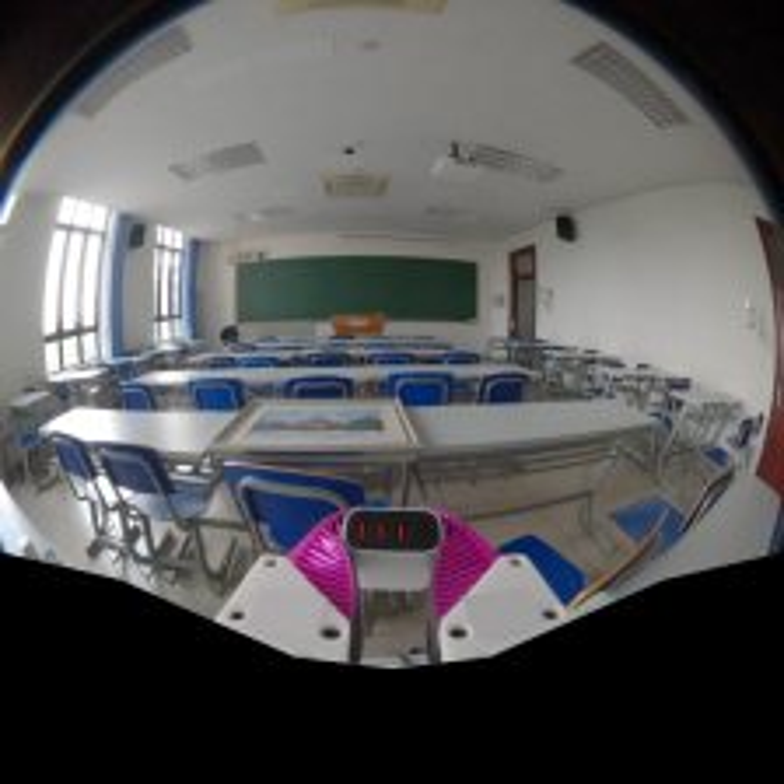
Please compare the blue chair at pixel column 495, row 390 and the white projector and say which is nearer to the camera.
Looks like the blue chair.
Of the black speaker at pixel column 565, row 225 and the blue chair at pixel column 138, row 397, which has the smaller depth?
The blue chair is closer to the camera.
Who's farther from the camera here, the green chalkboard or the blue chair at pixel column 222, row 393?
The green chalkboard, by depth.
